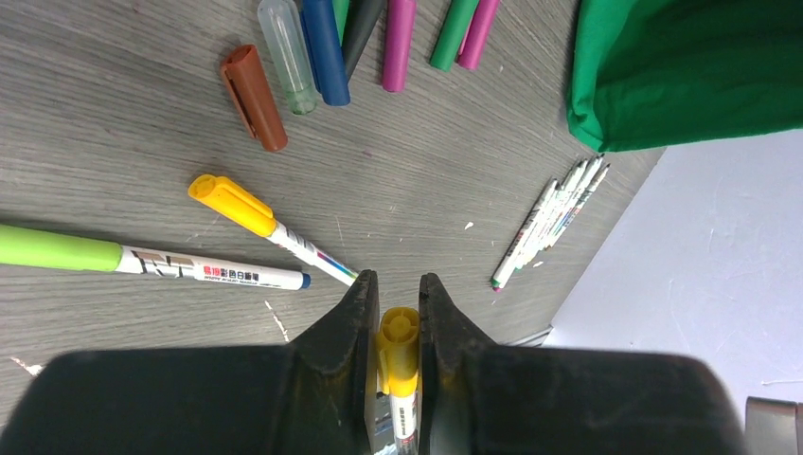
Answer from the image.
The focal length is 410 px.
Depth-wise, the yellow-capped pen located at (400,326) or the green-capped pen located at (453,26): which comes first?
the yellow-capped pen

Estimate how far from the lens the yellow cap located at (216,191) is. Round it. Say it as you would aloud.
sixteen centimetres

Check the length of the brown cap located at (240,66). Round it. Say it as you would aloud.
four centimetres

How long is the yellow cap located at (216,191) in reality? Round it. Say it as you would aloud.
four centimetres

